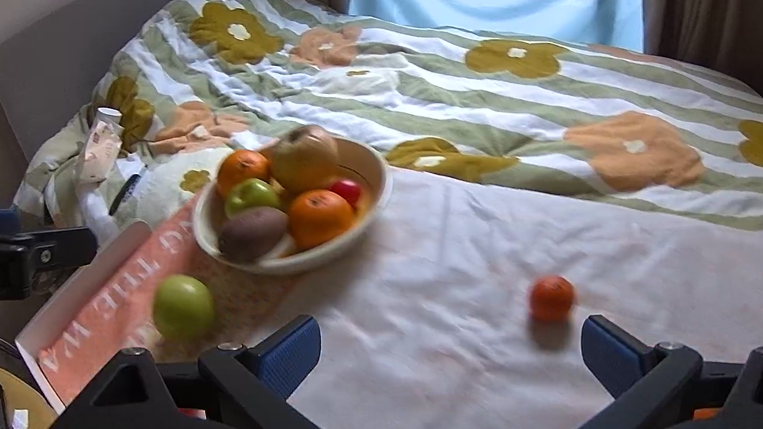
### how far the flowered quilt at (586, 121) from the small orange fruit at (320, 216)
Answer in a sentence.
The small orange fruit at (320, 216) lies at a distance from the flowered quilt at (586, 121) of about 71.7 cm.

### teleop here, will the small orange fruit at (320, 216) fit between the pads at 10 cm open? Answer yes or no.
Yes.

### Compare the depth of the flowered quilt and the white cloth. Which is farther? Answer in a sentence.
As for the flowered quilt and the white cloth, the farther away is the flowered quilt.

### Find the real distance, not the image one, between the green apple at (184, 310) and the white cloth at (433, 350). Answer in a sentence.
The white cloth at (433, 350) lies at a distance from the green apple at (184, 310) of about 19.6 cm.

